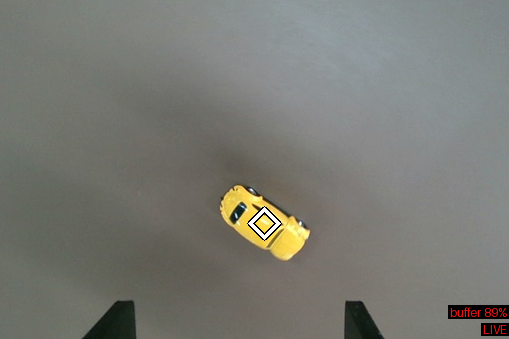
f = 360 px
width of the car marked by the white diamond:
0.048 m
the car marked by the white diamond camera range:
0.380 m
